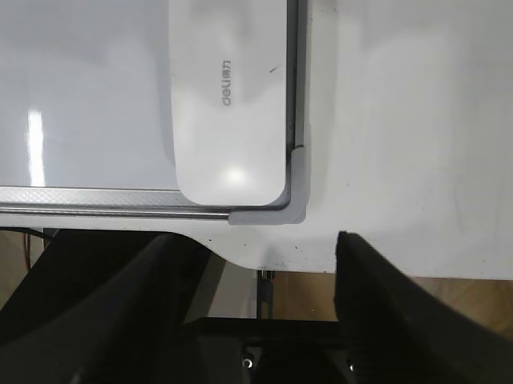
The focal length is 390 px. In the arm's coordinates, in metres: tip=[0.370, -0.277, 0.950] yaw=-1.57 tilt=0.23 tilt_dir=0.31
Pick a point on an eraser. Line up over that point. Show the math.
Eraser: pixel (228, 104)
Going straight down, the gripper lands at: (263, 188)
Error right in the picture ≈ -0.019 m
Error up in the picture ≈ 0.045 m
Picture right, in the arm's axes = (cos(yaw), sin(yaw)) = (cos(-1.57), sin(-1.57)) = (0.001, -1.000)
Picture up, in the arm's axes = (-sin(yaw), cos(yaw)) = (1.000, 0.001)
Move = error right × picture right + error up × picture up = -0.019 × (0.001, -1.000) + 0.045 × (1.000, 0.001) = (0.045, 0.019) m
Goal = tip + move = (0.370, -0.277) + (0.045, 0.019) = (0.415, -0.258) m
Length of the move = √(0.045² + 0.019²) = 0.049 m
Lined up to begin with (within 0.02 m)? 0.049 ≥ 0.02, so no
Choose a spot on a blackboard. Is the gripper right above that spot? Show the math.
Blackboard: pixel (79, 79)
Going straight down, the gripper lands at: (263, 188)
Error right in the picture ≈ -0.114 m
Error up in the picture ≈ 0.058 m
Picture right, in the arm's axes = (cos(yaw), sin(yaw)) = (cos(-1.57), sin(-1.57)) = (0.001, -1.000)
Picture up, in the arm's axes = (-sin(yaw), cos(yaw)) = (1.000, 0.001)
Move = error right × picture right + error up × picture up = -0.114 × (0.001, -1.000) + 0.058 × (1.000, 0.001) = (0.058, 0.114) m
Goal = tip + move = (0.370, -0.277) + (0.058, 0.114) = (0.428, -0.163) m
Length of the move = √(0.058² + 0.114²) = 0.128 m
Lined up (within 0.02 m)? 0.128 ≥ 0.02, so no
